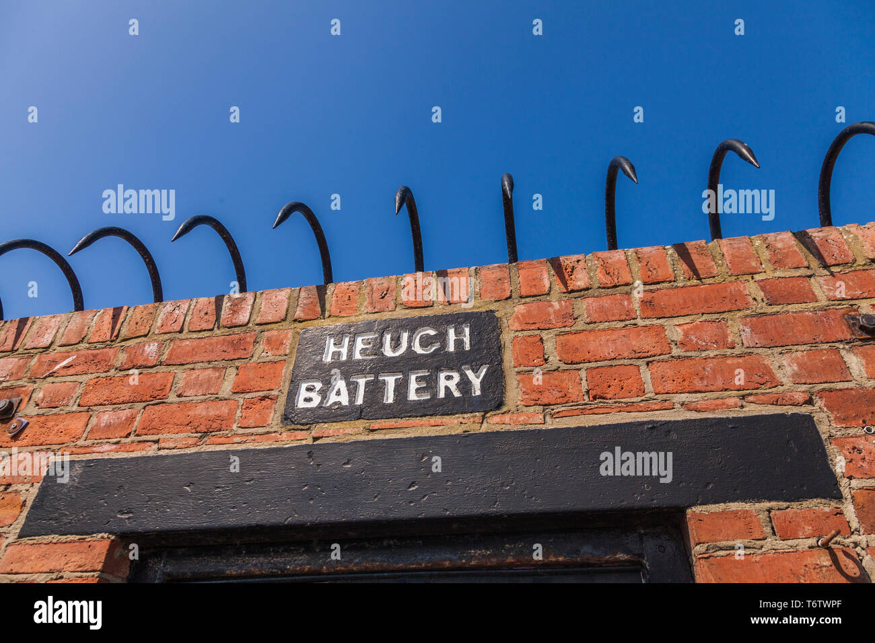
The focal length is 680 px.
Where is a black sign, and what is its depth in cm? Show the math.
Position in the image: (396, 368)
Endpoints: (291, 381), (499, 356)
Size in the image = √((499 − 291)² + (381 − 356)²) = 209 px
Actual size ≈ 40.5 cm
Depth = focal length × actual size ÷ size in the image = 680 × 40.5 ÷ 209 = 131.8 cm
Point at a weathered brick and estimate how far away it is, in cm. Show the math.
Position in the image: (712, 374)
Endpoints: (651, 376), (773, 372)
Size in the image = √((773 − 651)² + (376 − 372)²) = 122 px
Actual size ≈ 21.5 cm
Depth = focal length × actual size ÷ size in the image = 680 × 21.5 ÷ 122 = 119.8 cm
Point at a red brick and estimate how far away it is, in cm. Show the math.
Position in the image: (783, 568)
Endpoints: (696, 570), (860, 566)
Size in the image = √((860 − 696)² + (570 − 566)²) = 164 px
Actual size ≈ 24.5 cm
Depth = focal length × actual size ÷ size in the image = 680 × 24.5 ÷ 164 = 101.6 cm
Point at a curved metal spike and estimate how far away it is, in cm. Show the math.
Position in the image: (716, 177)
Endpoints: (711, 240), (735, 138)
Size in the image = √((735 − 711)² + (240 − 138)²) = 105 px
Actual size ≈ 20.0 cm
Depth = focal length × actual size ÷ size in the image = 680 × 20.0 ÷ 105 = 129.5 cm
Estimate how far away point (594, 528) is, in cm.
114.2
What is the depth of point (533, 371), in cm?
126.2
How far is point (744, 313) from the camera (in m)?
1.251
